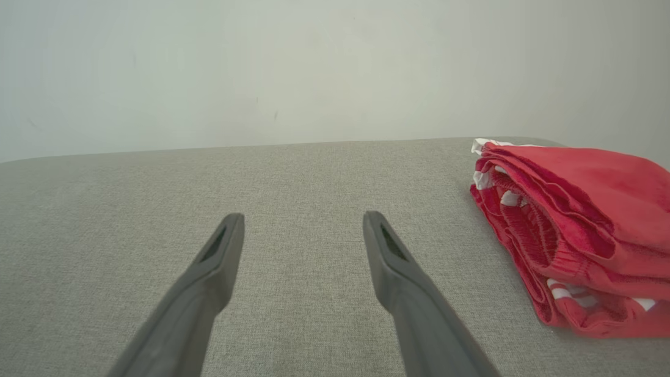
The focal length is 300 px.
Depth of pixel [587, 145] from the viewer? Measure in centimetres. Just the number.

66.4

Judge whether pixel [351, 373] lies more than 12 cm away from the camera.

yep

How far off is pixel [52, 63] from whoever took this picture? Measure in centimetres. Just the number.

57.5

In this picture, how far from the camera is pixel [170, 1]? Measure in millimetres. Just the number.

533

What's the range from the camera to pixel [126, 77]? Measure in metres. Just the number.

0.593

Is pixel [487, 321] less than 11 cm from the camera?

nope

